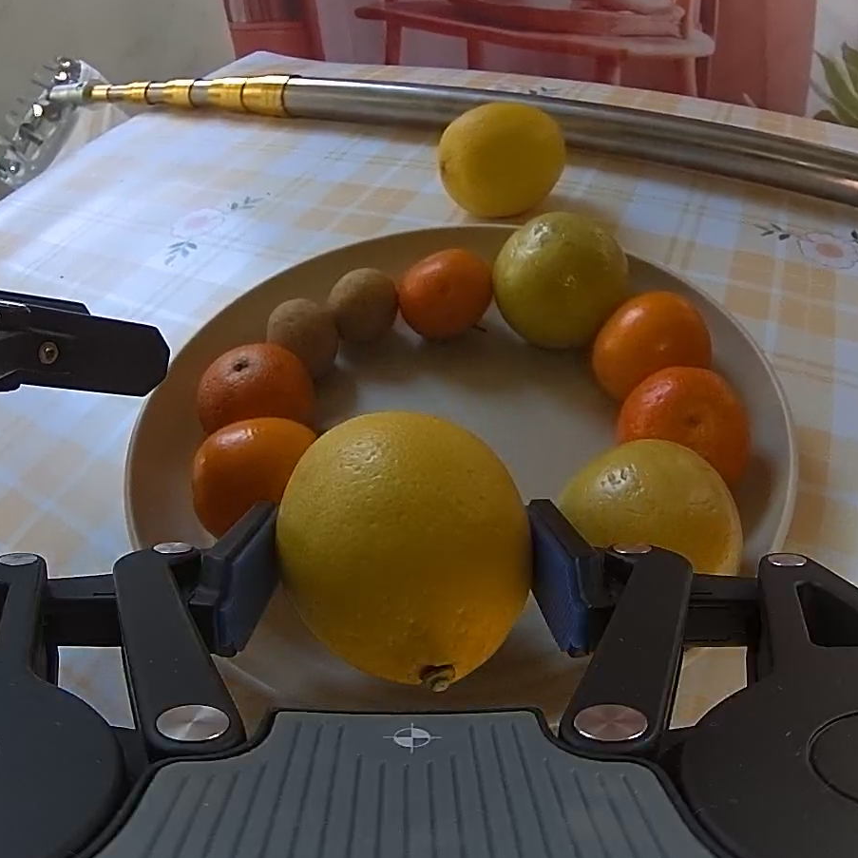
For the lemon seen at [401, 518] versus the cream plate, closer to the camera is the lemon.
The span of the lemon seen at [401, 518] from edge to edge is 0.047 m.
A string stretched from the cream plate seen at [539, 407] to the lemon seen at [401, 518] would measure 0.126 m.
